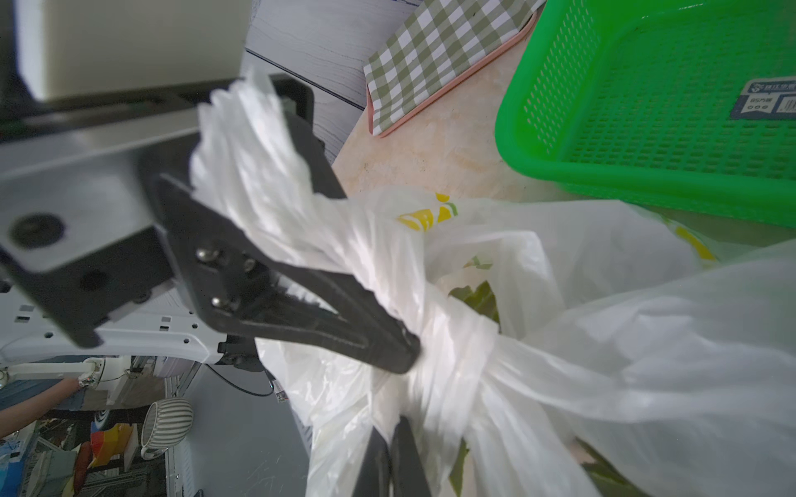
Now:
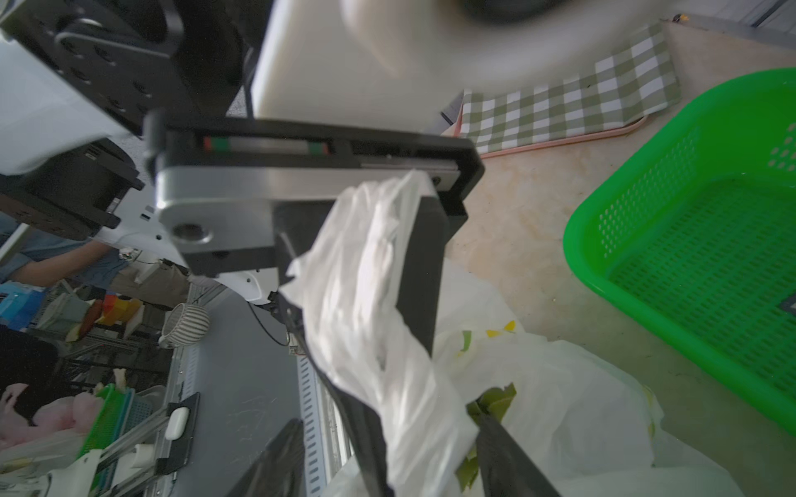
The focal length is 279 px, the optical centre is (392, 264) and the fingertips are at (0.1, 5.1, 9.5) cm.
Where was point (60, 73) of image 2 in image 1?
out of view
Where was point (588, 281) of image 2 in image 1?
[537, 171]
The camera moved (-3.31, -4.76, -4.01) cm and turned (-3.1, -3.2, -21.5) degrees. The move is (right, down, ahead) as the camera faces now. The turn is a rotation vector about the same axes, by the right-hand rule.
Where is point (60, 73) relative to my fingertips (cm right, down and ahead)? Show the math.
Match in image 1: out of view, so can't triangulate
Depth ≈ 13.8 cm
Right of the camera ≈ -16.4 cm
Down from the camera ≈ -8.8 cm
Offset = (right, down, depth) − fingertips = (-16.4, -8.8, 13.8) − (0.1, 5.1, 9.5) = (-16.5, -13.9, 4.3) cm
Between the fingers? no
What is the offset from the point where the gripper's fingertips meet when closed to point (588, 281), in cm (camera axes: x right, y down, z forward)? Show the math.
Match in image 1: (537, 171)
Lens distortion: small, but non-square pixels can throw off triangulation
Depth ≈ 26.5 cm
Right of the camera = (x − centre x) × depth / focal length = (588 − 392) × 26.5 / 279 = 18.6 cm
Down from the camera = (y − centre y) × depth / focal length = (281 − 264) × 26.5 / 279 = 1.6 cm
Offset = (right, down, depth) − fingertips = (18.6, 1.6, 26.5) − (0.1, 5.1, 9.5) = (18.5, -3.5, 17.0) cm
Between the fingers? no
